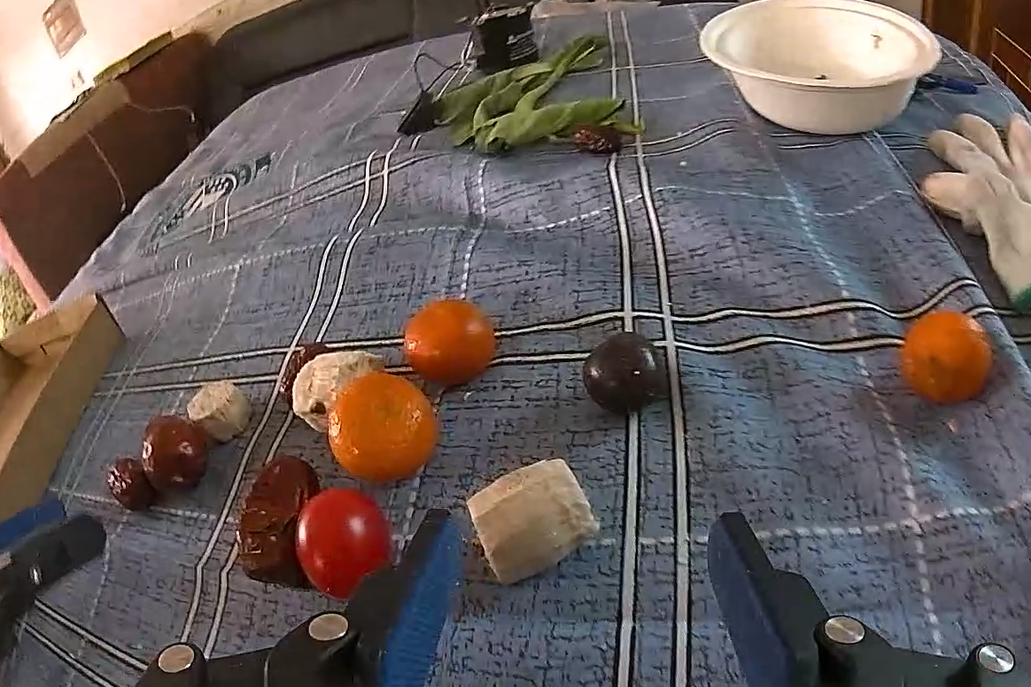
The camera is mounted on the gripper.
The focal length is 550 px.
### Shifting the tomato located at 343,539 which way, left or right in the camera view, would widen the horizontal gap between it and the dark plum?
Left

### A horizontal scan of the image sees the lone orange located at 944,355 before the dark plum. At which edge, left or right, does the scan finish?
Left

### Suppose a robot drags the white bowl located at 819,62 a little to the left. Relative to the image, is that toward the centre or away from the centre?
Toward the centre

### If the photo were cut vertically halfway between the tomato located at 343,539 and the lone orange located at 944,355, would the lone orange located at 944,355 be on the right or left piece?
Right

